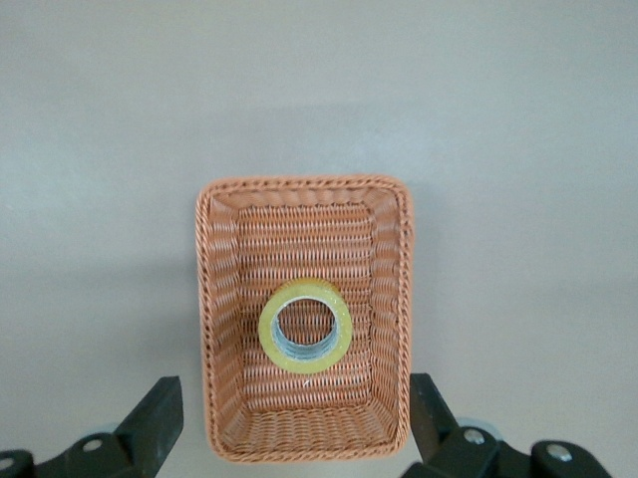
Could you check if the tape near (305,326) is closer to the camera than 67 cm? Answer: yes
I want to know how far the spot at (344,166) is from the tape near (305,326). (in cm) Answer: about 21 cm
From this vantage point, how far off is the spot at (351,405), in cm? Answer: about 51 cm
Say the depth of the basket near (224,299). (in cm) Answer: about 47 cm
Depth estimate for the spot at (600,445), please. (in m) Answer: about 0.53 m
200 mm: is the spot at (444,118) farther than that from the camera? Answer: yes
